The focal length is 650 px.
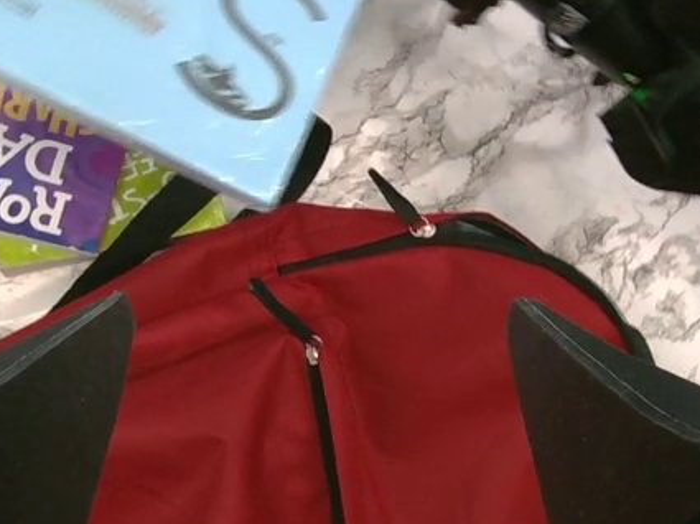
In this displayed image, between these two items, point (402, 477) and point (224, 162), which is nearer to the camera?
point (224, 162)

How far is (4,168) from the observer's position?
1.115ft

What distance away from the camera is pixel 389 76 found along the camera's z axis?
0.482m

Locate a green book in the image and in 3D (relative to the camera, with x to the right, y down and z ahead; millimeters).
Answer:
[196, 219], at (-93, -26, 391)

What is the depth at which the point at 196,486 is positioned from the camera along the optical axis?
1.076ft

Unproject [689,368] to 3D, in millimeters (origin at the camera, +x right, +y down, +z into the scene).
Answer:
(286, 89, 545)

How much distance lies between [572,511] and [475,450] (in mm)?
302

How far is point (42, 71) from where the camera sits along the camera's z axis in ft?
0.742

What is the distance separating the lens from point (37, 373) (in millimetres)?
105

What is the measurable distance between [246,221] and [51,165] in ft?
0.373

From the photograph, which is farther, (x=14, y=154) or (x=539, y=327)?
(x=14, y=154)

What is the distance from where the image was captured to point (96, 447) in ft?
0.426

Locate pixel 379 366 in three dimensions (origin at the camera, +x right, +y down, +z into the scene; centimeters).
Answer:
(1.8, 6.5, 40.6)

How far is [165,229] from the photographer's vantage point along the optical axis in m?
0.371

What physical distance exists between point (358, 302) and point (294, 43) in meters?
0.180

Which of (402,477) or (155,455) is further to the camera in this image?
(402,477)

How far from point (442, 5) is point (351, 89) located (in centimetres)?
11.5

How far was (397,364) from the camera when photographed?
405 mm
